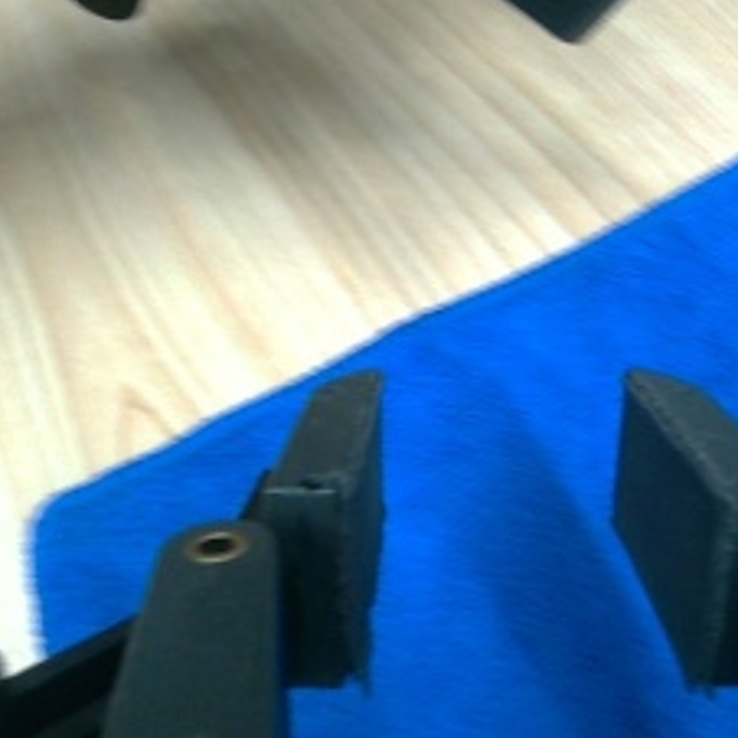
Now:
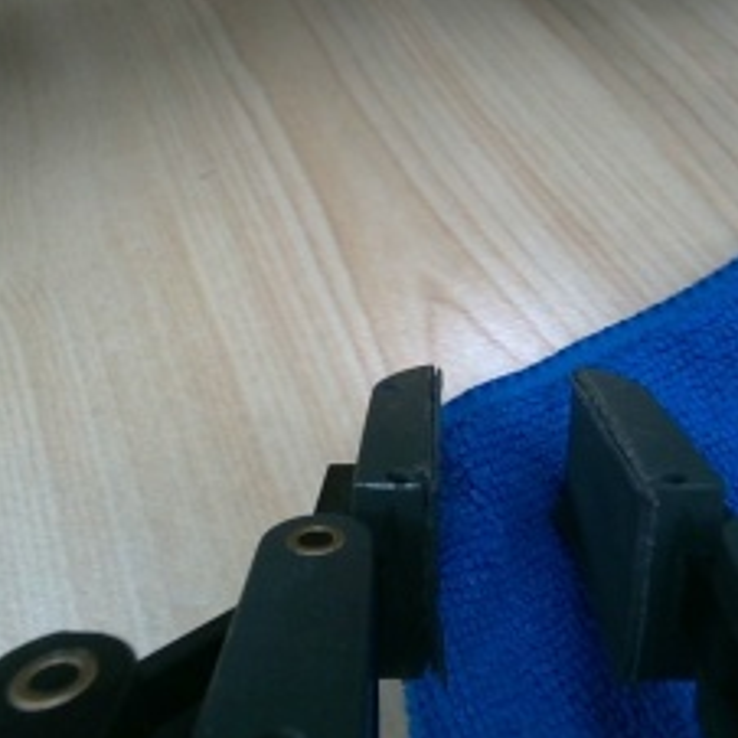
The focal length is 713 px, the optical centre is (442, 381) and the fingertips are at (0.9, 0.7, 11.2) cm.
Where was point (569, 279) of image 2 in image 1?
[240, 378]
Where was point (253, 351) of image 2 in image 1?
out of view
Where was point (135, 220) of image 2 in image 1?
out of view
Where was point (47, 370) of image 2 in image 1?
out of view
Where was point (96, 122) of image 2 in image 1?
out of view
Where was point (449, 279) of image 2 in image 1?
[143, 385]
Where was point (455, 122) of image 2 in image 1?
[166, 244]
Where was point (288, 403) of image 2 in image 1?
[1, 503]
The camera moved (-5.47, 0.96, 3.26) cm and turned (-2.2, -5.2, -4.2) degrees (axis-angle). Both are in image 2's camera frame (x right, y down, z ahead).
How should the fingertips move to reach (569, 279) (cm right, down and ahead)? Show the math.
In image 1: (240, 378)
Lens distortion: small
Without the rotation = (240, 378) rotated by (2.2, 5.2, 4.2) degrees = (310, 339)
Disparity in x = 310 - 569 = -259 px
Pixels from centre = 310 - 442 = -132 px
Depth = (focal length * move right - pixels from centre * move ahead) / disparity = (713 * (-5.47) - (-132) * 3.26) / (-259) = (-3900.11 - (-430.32)) / (-259) = -3469.79 / (-259) = 13.4 cm
Right of the camera = (x - centre x) * depth / focal length = (569 - 442) * 13.4 / 713 = 2.4 cm
Down from the camera = (y - centre y) * depth / focal length = (279 - 381) * 13.4 / 713 = -1.9 cm
From the fingertips = (right, down, depth) - fingertips = (2.4, -1.9, 13.4) - (0.9, 0.7, 11.2) = (1.5, -2.6, 2.2) cm
Between the fingers? no
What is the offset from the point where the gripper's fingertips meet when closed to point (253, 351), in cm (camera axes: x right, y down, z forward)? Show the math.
In image 1: out of view, so can't triangulate
Depth by eye ~ 13.4 cm
Right of the camera = (x - centre x) * depth / focal length = (253 - 442) * 13.4 / 713 = -3.6 cm
Down from the camera = (y - centre y) * depth / focal length = (351 - 381) * 13.4 / 713 = -0.6 cm
From the fingertips = (right, down, depth) - fingertips = (-3.6, -0.6, 13.4) - (0.9, 0.7, 11.2) = (-4.5, -1.3, 2.2) cm
Between the fingers? no
